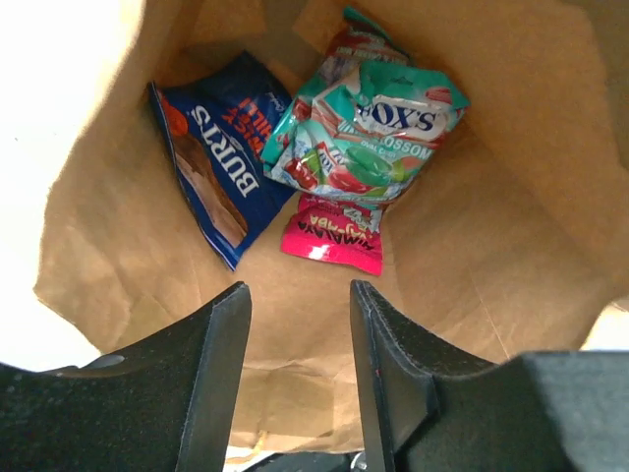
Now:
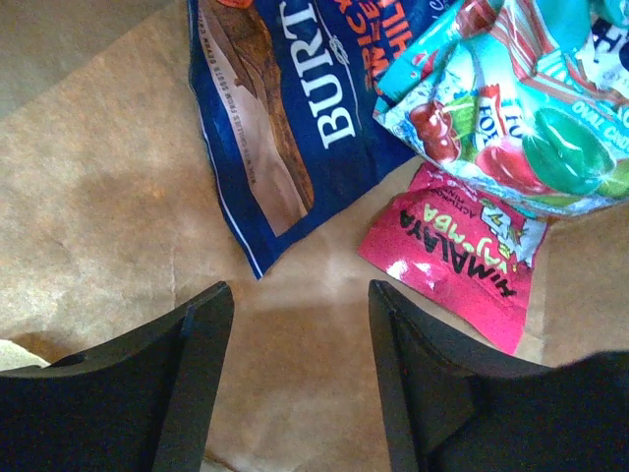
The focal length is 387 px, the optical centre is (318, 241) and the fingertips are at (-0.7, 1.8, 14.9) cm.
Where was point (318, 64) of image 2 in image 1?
[228, 153]
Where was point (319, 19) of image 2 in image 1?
[221, 130]
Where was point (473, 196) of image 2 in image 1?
[335, 205]
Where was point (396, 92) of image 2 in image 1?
[273, 158]
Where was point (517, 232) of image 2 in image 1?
[367, 218]
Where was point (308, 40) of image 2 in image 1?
[219, 142]
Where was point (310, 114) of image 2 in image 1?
[231, 180]
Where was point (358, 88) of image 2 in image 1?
[252, 161]
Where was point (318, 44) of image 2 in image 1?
[225, 143]
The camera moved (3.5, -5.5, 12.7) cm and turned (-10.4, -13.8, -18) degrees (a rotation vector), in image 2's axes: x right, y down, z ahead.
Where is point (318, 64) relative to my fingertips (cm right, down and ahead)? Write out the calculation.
Same point in image 1: (228, 153)
Lens distortion: small
Corrected for the turn = (228, 153) rotated by (10.4, 13.8, 18) degrees = (363, 68)
Disparity in x = 363 - 318 = 45 px
Pixels from centre = 363 - 318 = 45 px
Depth = (focal length · move right - pixels from centre · move ahead) / disparity = (387 · 3.5 - 45 · 12.7) / 45 = (1354.5 - 571.5) / 45 = 783 / 45 = 17.4 cm
Right of the camera = (x - centre x) · depth / focal length = (318 - 318) · 17.4 / 387 = 0.0 cm
Down from the camera = (y - centre y) · depth / focal length = (64 - 241) · 17.4 / 387 = -8.0 cm
Offset = (right, down, depth) - fingertips = (0.0, -8.0, 17.4) - (-0.7, 1.8, 14.9) = (0.7, -9.8, 2.5) cm
Between the fingers? no
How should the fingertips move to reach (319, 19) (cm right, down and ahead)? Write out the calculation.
Same point in image 1: (221, 130)
Lens distortion: small
Corrected for the turn = (221, 130) rotated by (10.4, 13.8, 18) degrees = (364, 41)
Disparity in x = 364 - 319 = 45 px
Pixels from centre = 364 - 318 = 46 px
Depth = (focal length · move right - pixels from centre · move ahead) / disparity = (387 · 3.5 - 46 · 12.7) / 45 = (1354.5 - 584.2) / 45 = 770.3 / 45 = 17.1 cm
Right of the camera ≈ 0.1 cm
Down from the camera ≈ -10.0 cm
Offset = (right, down, depth) - fingertips = (0.1, -10.0, 17.1) - (-0.7, 1.8, 14.9) = (0.8, -11.8, 2.2) cm
Between the fingers? no
